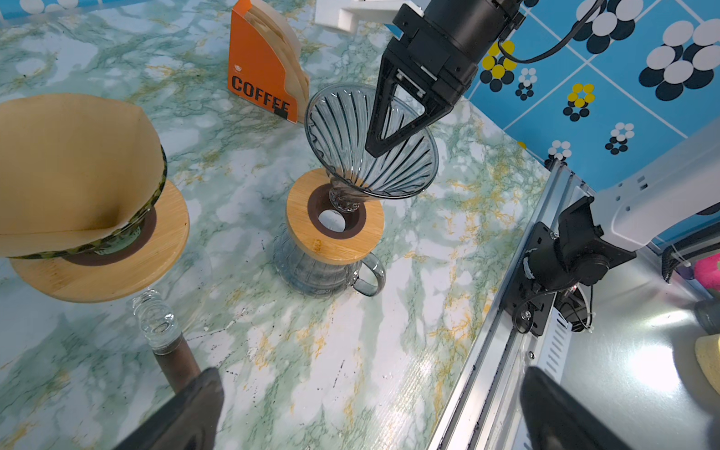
The spot at pixel column 280, row 404 is at a depth of 12.5 inches.
Of the spot at pixel column 252, row 361 and the spot at pixel column 545, row 256, the one nearer the lens is the spot at pixel column 252, row 361.
Checking the spot at pixel column 602, row 413 against the spot at pixel column 593, row 152, the one with less depth is the spot at pixel column 602, row 413.
The distance separating the spot at pixel column 602, row 413 and the spot at pixel column 252, row 361 is roughly 18.6 inches.
The spot at pixel column 719, row 147 sits 9.9 inches from the camera.
The distance from the camera to the spot at pixel column 471, row 116 is 25.4 inches.
The spot at pixel column 471, row 116 and the spot at pixel column 719, row 147 sit about 16.9 inches from each other.
